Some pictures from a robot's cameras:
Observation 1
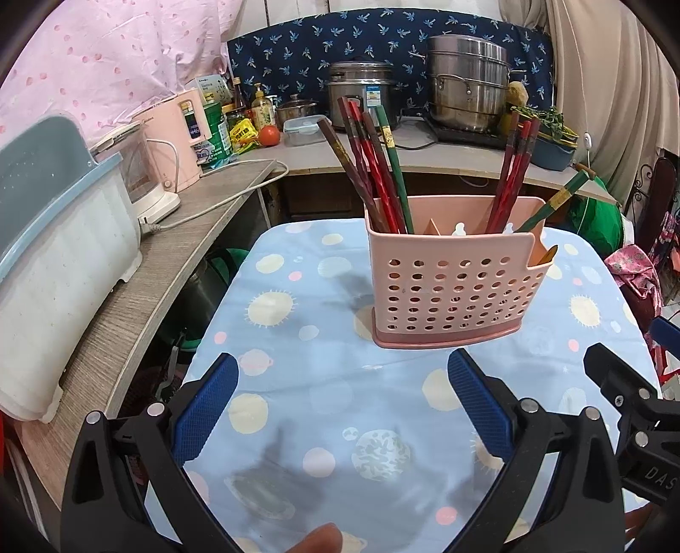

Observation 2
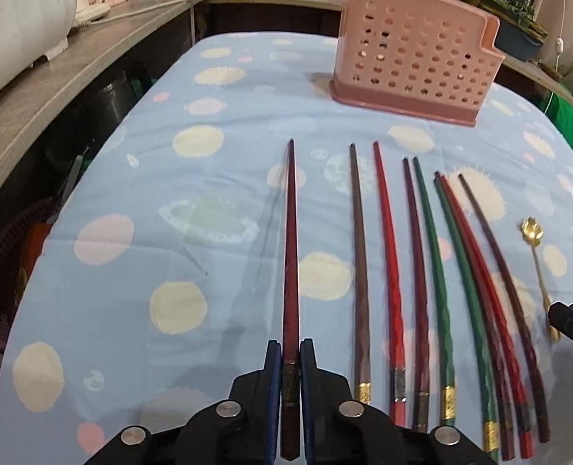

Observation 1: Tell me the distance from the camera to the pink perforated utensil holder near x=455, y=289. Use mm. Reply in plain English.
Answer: Looks like 210 mm.
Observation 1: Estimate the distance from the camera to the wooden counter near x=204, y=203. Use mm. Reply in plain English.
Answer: It's roughly 455 mm from the lens.
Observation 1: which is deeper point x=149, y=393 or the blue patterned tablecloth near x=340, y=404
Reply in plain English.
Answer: That would be point x=149, y=393.
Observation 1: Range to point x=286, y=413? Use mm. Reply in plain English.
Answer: Its depth is about 231 mm.
